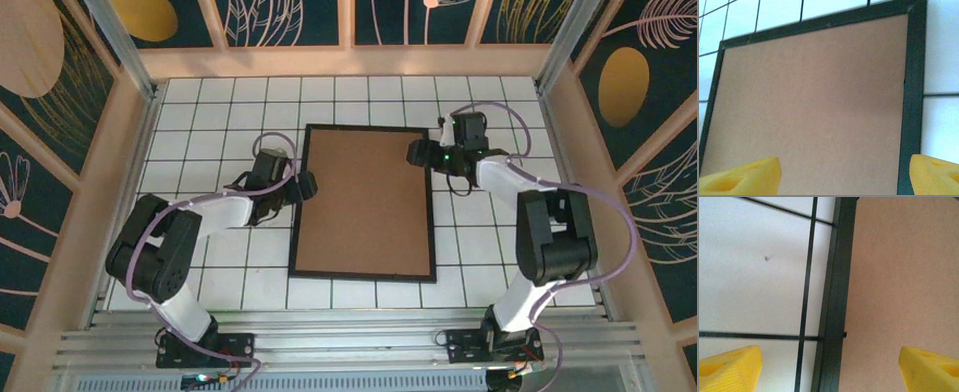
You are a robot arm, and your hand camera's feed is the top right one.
If we only count the gripper's forward direction, how far is the board located at [814, 108] from the fingertips? Tell me briefly.
Looks like 11.4 centimeters.
Is the gripper to the left of the board located at [814, 108] in the image? Return a boolean.
false
